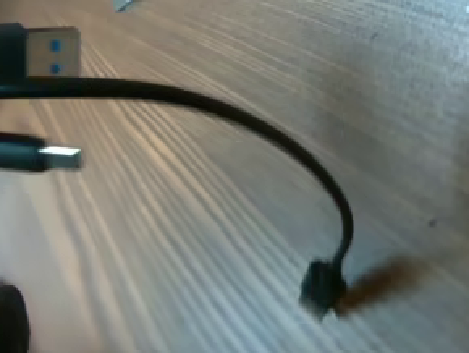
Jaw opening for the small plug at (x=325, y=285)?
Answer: 1.6 cm
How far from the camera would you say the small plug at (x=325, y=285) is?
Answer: 19.7 cm
